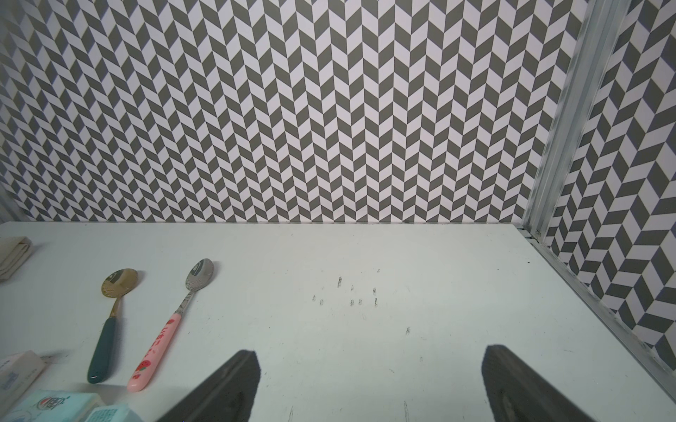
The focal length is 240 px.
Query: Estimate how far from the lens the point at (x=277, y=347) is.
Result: 0.256 m
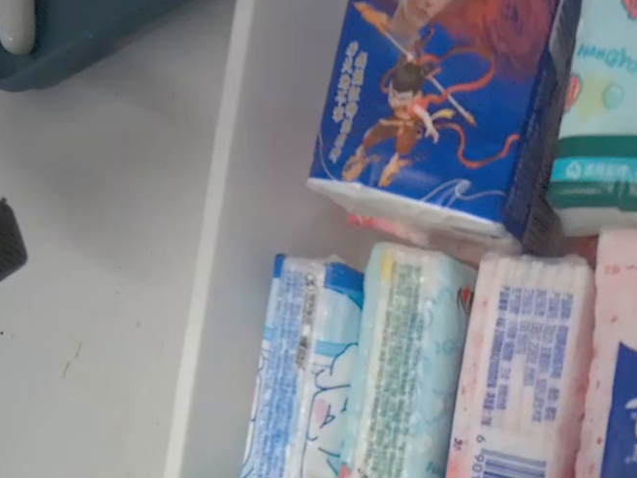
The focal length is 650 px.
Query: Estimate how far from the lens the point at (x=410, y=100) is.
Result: 0.152 m
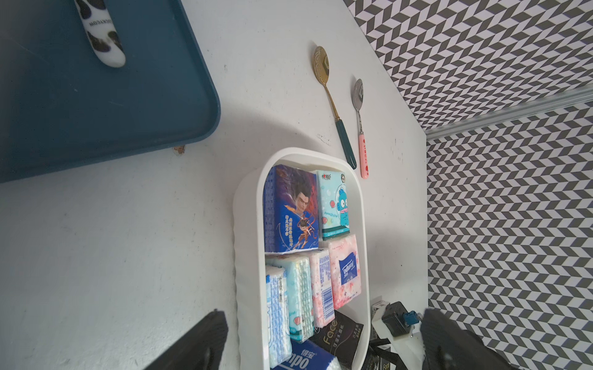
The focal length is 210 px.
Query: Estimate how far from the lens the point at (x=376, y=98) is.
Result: 0.493 m
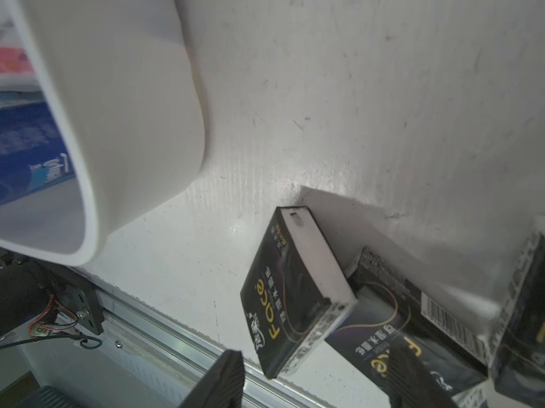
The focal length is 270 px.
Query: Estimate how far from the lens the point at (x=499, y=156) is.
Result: 0.082 m
